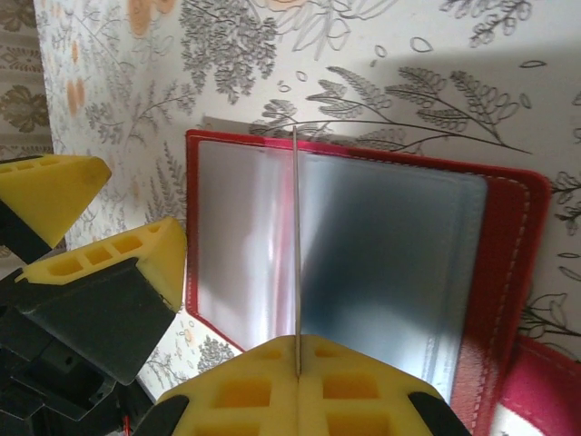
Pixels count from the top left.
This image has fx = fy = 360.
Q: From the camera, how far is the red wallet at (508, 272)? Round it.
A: Roughly 9 centimetres
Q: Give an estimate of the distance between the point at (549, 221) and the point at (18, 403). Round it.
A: Roughly 19 centimetres
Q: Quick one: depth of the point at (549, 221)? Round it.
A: Roughly 8 centimetres
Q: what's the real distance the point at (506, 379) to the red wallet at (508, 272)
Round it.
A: Roughly 3 centimetres
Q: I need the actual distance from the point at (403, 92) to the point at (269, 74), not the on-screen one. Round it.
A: Roughly 6 centimetres
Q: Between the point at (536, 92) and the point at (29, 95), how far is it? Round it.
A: Roughly 66 centimetres
